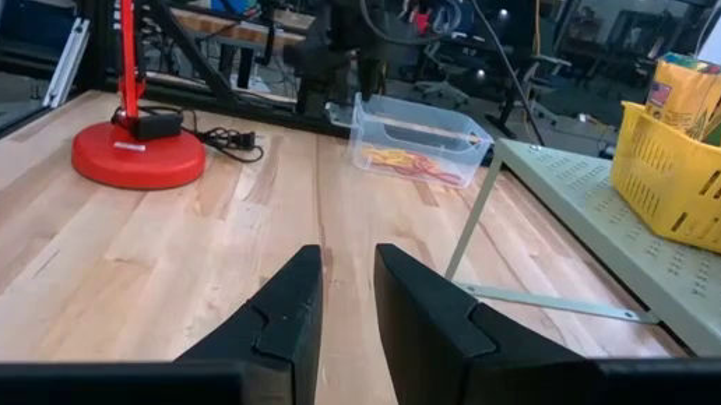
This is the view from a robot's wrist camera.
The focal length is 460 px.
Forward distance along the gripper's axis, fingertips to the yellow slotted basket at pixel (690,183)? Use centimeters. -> Approximately 13.4 cm.
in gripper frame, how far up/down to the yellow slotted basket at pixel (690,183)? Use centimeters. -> 2.5 cm down.
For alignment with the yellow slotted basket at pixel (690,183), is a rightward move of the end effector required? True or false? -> True.
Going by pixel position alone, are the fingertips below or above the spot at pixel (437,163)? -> Below.
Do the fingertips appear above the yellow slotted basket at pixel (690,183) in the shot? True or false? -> False.
